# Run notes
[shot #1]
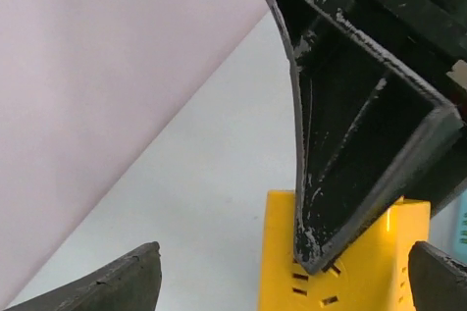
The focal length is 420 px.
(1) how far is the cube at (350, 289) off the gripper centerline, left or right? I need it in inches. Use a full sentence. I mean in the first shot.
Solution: Relative to the jaws, the side-to-side position of the cube at (350, 289) is 1.0 inches to the right.
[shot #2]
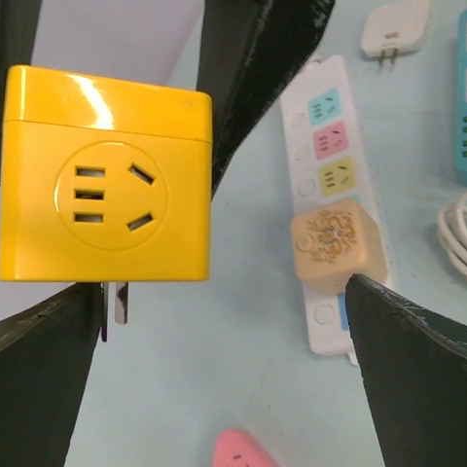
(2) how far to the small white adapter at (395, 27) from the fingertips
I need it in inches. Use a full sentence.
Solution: The small white adapter at (395, 27) lies roughly 15.7 inches from the fingertips.
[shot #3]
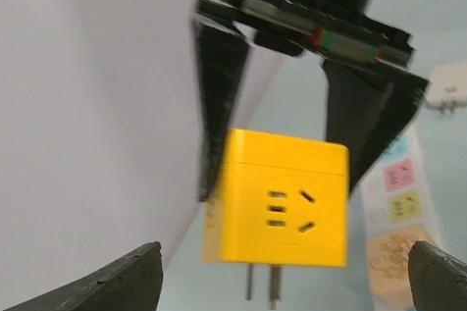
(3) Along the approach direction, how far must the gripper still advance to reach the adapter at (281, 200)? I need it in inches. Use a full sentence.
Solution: Only counting the approach direction, the adapter at (281, 200) is forward of the fingertip plane by 1.5 inches.
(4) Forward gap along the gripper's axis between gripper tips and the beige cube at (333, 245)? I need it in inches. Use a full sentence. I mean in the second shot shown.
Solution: Along the tool axis, the beige cube at (333, 245) sits beyond the tool tip by 4.4 inches.
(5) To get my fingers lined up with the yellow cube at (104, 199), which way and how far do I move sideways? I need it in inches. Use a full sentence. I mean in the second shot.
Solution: I need to move sideways to line up with the yellow cube at (104, 199), and the move is 1.3 inches to the left.
